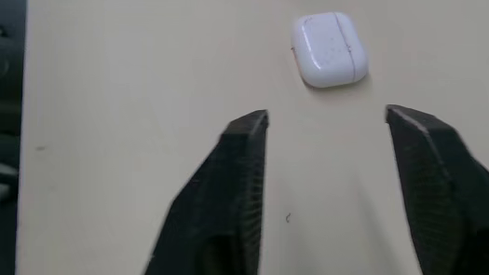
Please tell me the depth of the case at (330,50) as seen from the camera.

About 9.0 inches.

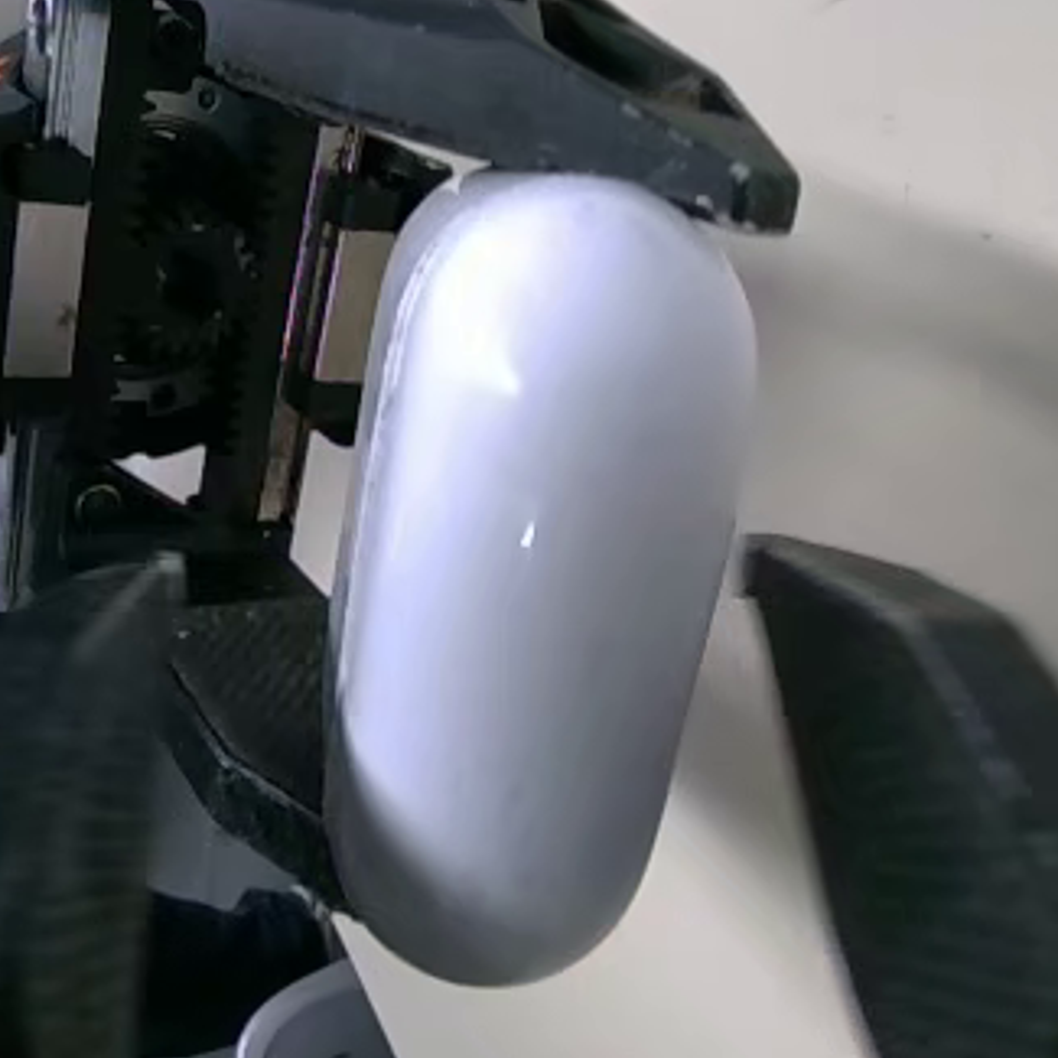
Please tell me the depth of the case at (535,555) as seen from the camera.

About 2.9 inches.

